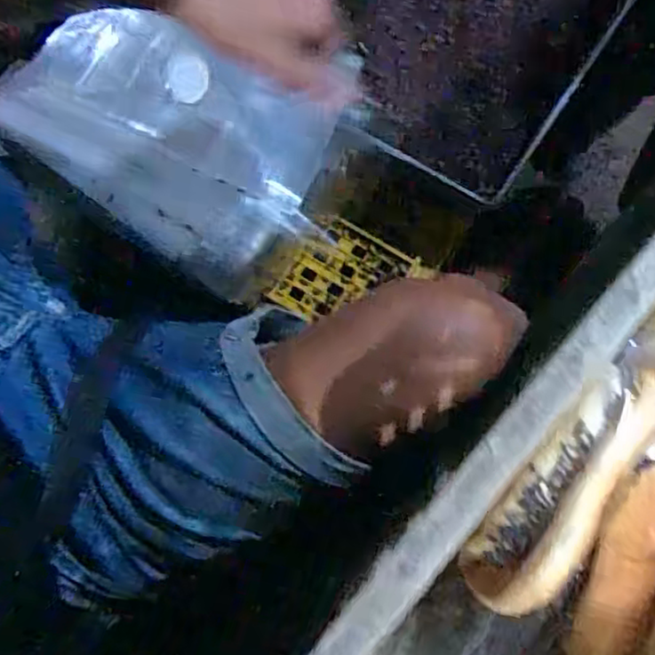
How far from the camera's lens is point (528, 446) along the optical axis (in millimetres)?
273

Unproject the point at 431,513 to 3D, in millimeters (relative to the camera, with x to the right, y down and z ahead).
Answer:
(41, 73, 269)

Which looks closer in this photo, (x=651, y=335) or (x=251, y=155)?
(x=651, y=335)

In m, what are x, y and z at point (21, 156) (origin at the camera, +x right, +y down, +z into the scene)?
(-0.243, -0.137, 0.544)

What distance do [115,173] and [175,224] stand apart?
63 millimetres

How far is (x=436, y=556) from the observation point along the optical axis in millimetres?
265

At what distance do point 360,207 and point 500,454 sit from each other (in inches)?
14.36

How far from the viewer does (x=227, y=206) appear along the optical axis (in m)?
0.570

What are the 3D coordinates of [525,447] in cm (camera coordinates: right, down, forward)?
(8.1, 4.9, 27.2)

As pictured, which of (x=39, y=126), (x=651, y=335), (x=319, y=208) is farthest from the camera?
(x=319, y=208)

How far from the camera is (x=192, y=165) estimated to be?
570 millimetres

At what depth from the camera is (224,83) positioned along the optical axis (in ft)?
1.832

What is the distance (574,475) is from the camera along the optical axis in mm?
309

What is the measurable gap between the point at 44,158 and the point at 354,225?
261 mm

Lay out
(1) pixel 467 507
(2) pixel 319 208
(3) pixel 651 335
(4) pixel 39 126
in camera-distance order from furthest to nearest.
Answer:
(2) pixel 319 208 > (4) pixel 39 126 > (3) pixel 651 335 > (1) pixel 467 507

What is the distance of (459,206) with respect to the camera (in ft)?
1.880

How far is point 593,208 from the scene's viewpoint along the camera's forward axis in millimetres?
549

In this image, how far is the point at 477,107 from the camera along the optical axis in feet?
1.840

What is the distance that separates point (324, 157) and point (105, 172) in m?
0.183

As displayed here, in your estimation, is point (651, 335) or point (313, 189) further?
point (313, 189)

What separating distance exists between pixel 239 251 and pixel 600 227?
1.002ft

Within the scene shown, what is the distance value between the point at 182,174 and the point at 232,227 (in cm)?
6.1

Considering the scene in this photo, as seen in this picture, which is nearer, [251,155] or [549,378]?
[549,378]
